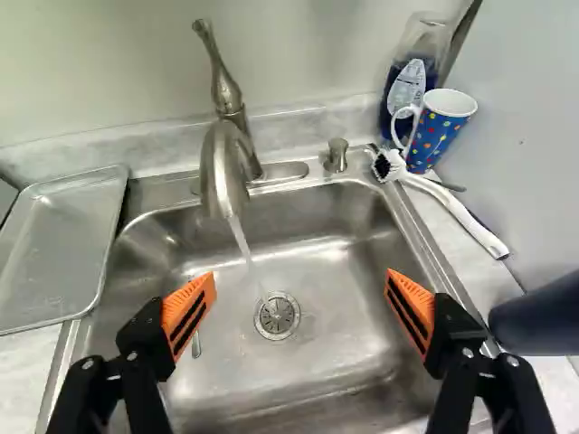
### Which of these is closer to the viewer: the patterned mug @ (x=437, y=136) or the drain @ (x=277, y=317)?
The patterned mug

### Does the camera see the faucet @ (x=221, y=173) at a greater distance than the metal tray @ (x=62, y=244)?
No

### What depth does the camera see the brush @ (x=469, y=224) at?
38.1 cm

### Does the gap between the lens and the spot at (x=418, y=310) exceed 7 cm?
Yes

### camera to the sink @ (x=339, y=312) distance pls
52.2 cm

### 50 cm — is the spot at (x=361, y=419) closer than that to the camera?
Yes

